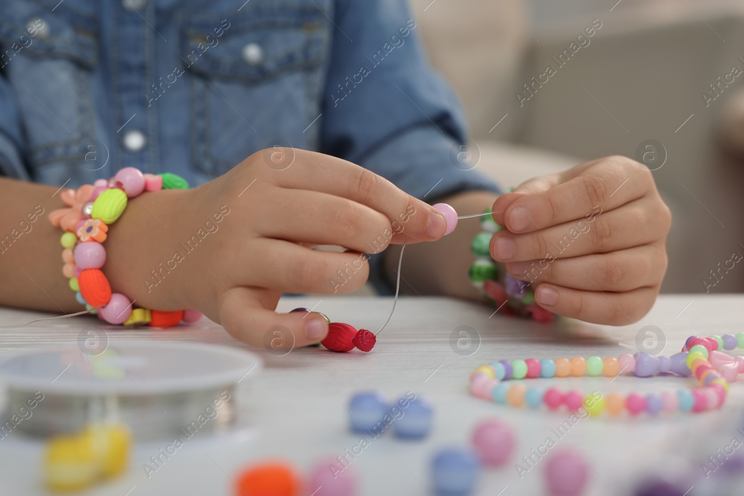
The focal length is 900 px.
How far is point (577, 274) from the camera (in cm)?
34.8
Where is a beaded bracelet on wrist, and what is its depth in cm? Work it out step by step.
Pixel: (92, 250)
Edges: (98, 179), (117, 323)
Apparent span = √((117 - 98)² + (323 - 179)²) = 145 px
True span ≈ 5.5 cm
Depth = focal length × true span / apparent span = 900 × 5.5 / 145 = 34.1 cm
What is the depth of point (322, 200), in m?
0.294
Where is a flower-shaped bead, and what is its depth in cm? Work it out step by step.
Pixel: (74, 209)
Edges: (57, 227), (88, 184)
Apparent span = √((88 - 57)² + (227 - 184)²) = 53 px
True span ≈ 2.0 cm
Depth = focal length × true span / apparent span = 900 × 2.0 / 53 = 34.0 cm
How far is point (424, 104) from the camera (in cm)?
52.1
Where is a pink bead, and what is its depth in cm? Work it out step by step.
Pixel: (493, 442)
Edges: (484, 421), (502, 463)
Apparent span = √((502 - 484)² + (463 - 421)²) = 46 px
True span ≈ 1.1 cm
Depth = focal length × true span / apparent span = 900 × 1.1 / 46 = 21.5 cm
